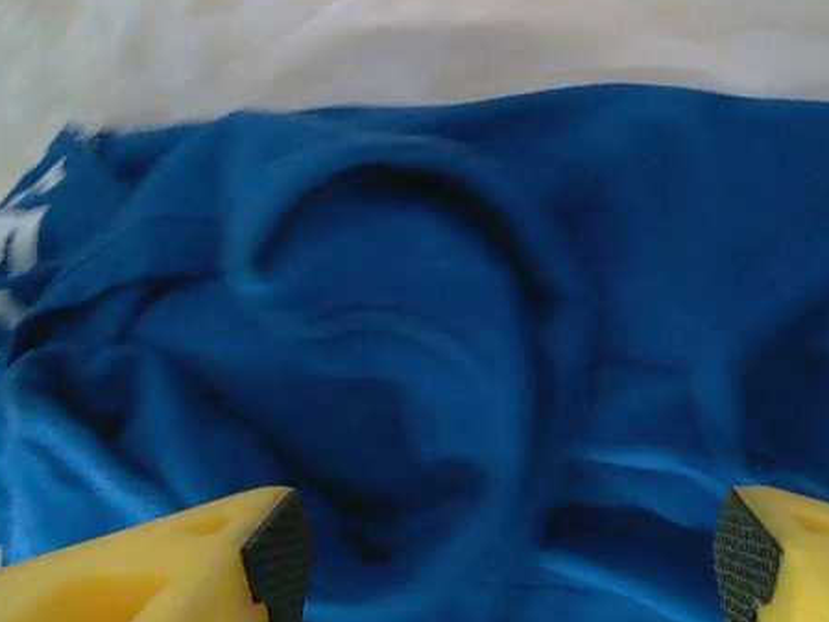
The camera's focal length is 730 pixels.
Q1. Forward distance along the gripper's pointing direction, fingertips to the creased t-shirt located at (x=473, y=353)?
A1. 7.8 cm

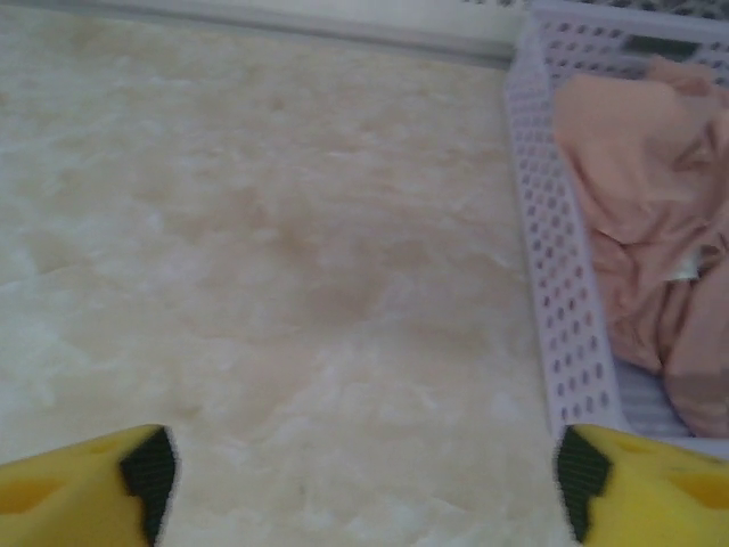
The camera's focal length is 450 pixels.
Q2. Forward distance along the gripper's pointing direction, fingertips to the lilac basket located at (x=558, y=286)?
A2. 18.1 cm

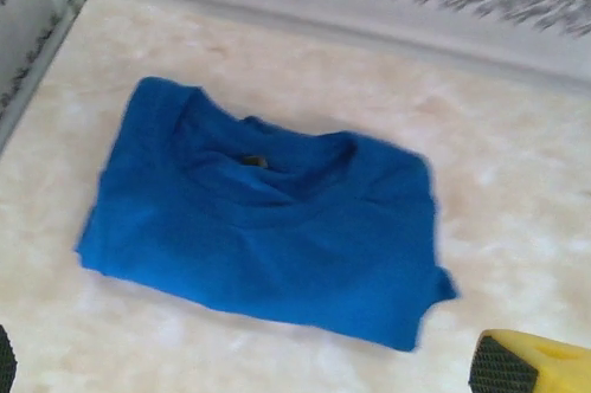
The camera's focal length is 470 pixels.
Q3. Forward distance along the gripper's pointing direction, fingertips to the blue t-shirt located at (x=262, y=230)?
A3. 20.3 cm

